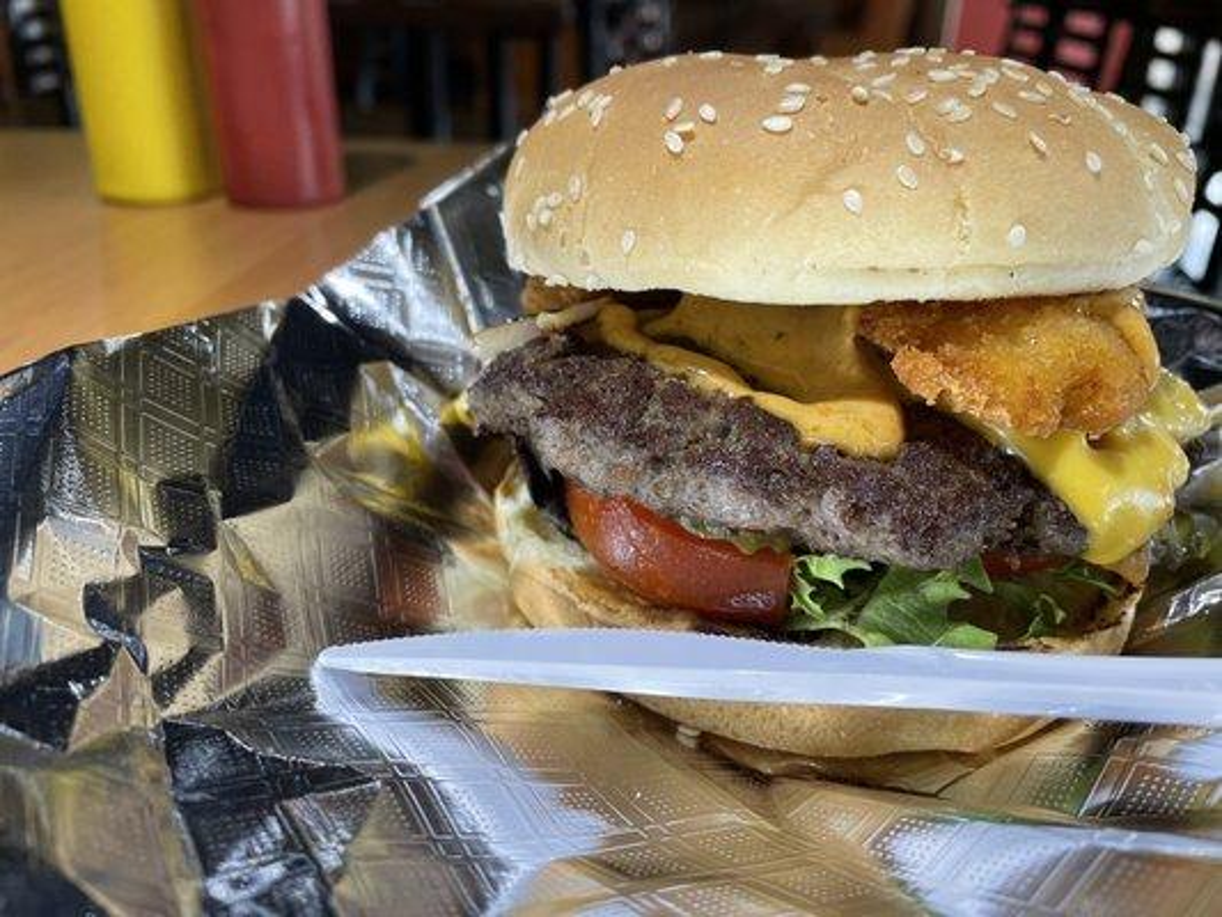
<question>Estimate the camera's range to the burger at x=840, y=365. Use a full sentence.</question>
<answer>From the viewpoint of this photo, the burger at x=840, y=365 is 28.7 cm away.</answer>
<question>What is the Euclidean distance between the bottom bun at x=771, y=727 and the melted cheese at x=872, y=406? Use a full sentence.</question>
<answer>The 3D distance between the bottom bun at x=771, y=727 and the melted cheese at x=872, y=406 comes to 5.3 cm.</answer>
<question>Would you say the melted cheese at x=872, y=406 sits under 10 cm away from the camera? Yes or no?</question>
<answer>No</answer>
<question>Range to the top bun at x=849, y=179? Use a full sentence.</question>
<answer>The distance between the lens and the top bun at x=849, y=179 is 27.0 cm.</answer>
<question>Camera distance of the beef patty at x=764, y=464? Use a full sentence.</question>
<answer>The beef patty at x=764, y=464 appears at a camera distance of 27.9 cm.</answer>
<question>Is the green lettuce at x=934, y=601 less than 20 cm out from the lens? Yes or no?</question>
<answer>No</answer>
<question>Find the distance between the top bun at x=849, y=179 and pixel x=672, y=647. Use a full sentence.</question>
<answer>The real-world distance between the top bun at x=849, y=179 and pixel x=672, y=647 is approximately 7.6 cm.</answer>
